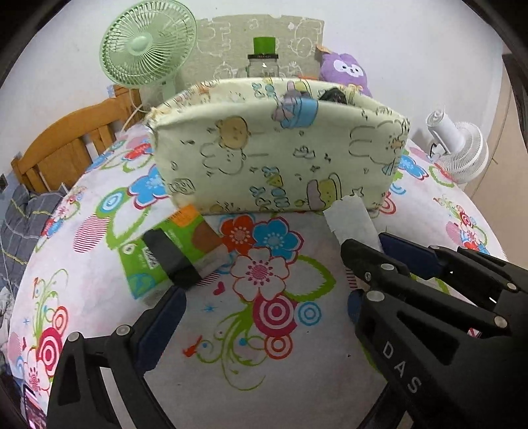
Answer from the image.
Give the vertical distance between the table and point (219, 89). About 88 mm.
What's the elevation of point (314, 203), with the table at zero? About 15 mm.
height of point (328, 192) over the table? About 27 mm.
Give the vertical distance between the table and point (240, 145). About 70 mm.
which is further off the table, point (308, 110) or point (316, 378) Point (308, 110).
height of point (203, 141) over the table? About 76 mm.
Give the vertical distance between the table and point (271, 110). About 94 mm.
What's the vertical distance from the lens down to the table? About 128 mm.
